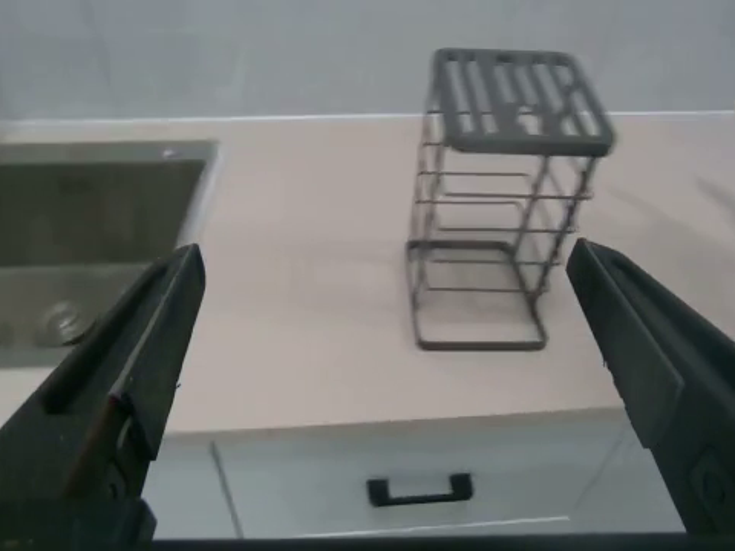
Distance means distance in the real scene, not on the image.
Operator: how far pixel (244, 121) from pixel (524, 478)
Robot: Around 25.5 inches, point to point.
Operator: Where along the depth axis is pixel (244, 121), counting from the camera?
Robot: 31.4 inches.
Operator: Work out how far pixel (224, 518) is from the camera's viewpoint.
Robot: Roughly 19.7 inches.
